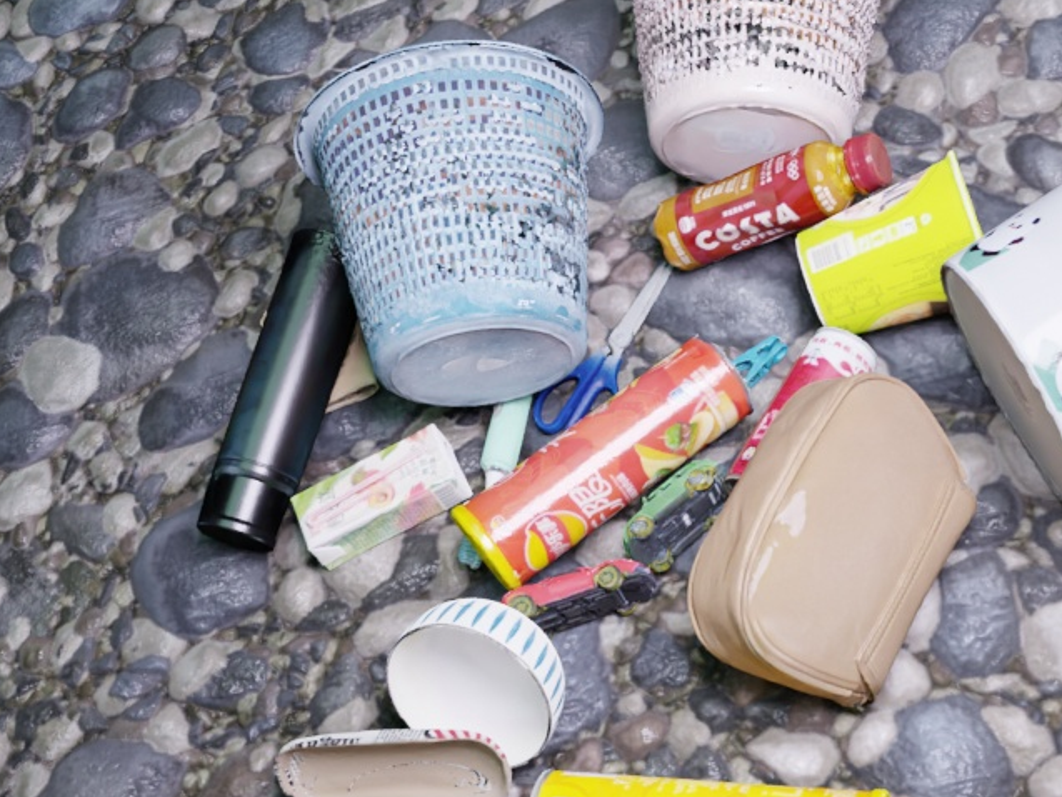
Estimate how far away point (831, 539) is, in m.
0.914
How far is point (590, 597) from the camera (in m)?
1.017
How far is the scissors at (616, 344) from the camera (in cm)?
115.7
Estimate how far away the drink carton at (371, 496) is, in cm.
111.9
